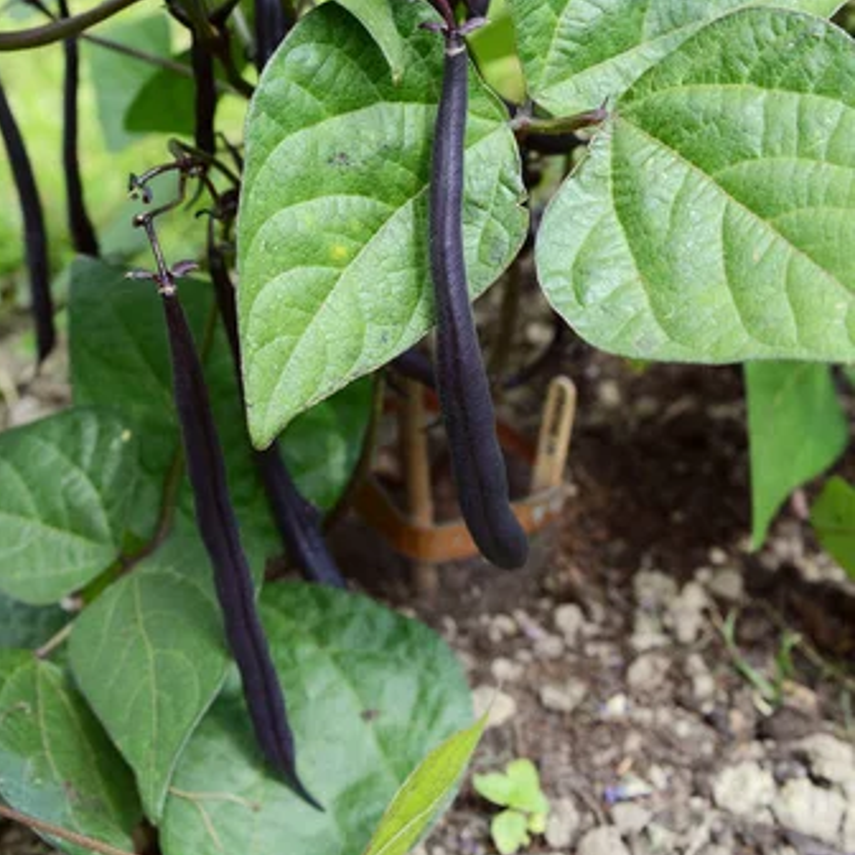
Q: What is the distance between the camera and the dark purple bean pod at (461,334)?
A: 49.8 centimetres
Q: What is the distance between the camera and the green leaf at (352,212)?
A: 51.2 centimetres
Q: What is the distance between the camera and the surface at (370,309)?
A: 50.4 centimetres
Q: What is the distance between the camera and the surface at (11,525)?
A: 65.9 centimetres
